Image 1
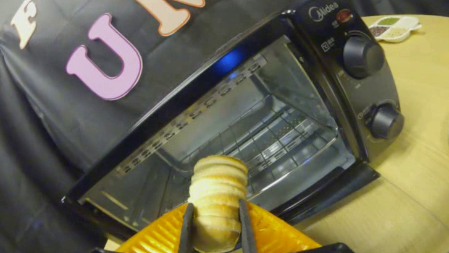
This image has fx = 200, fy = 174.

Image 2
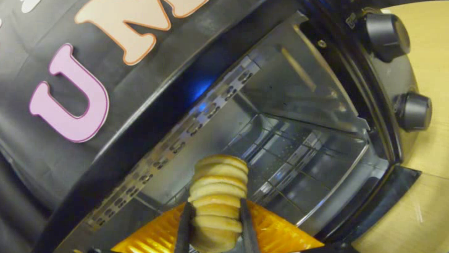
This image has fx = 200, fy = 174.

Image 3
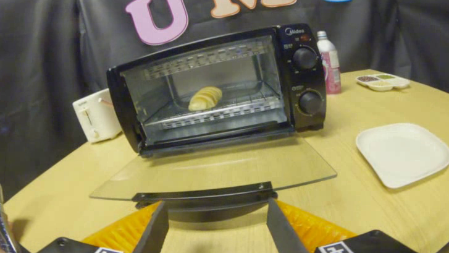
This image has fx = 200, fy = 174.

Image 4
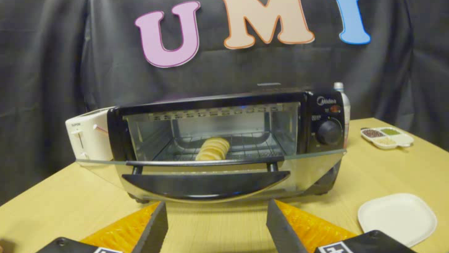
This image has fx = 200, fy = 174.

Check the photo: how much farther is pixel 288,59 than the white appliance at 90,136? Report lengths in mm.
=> Around 223 mm
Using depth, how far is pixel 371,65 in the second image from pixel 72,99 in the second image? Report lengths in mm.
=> Around 694 mm
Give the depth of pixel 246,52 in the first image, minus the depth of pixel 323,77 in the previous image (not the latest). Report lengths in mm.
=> -151 mm
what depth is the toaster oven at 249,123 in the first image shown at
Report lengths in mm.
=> Around 364 mm
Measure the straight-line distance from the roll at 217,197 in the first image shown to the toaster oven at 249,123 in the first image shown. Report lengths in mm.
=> Around 244 mm
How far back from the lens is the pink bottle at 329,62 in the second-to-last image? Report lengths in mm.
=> Around 465 mm
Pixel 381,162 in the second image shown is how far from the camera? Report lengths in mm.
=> Around 141 mm
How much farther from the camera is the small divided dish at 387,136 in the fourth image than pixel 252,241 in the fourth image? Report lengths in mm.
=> Around 231 mm
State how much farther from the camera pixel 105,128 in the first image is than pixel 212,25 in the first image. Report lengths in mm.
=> Around 150 mm
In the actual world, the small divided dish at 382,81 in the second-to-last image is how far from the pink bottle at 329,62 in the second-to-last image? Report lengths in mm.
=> Around 203 mm
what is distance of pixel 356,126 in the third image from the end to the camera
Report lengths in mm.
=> Around 144 mm
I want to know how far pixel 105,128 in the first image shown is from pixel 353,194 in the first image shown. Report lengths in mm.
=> Around 800 mm
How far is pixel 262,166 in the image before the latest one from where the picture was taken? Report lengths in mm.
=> Around 284 mm
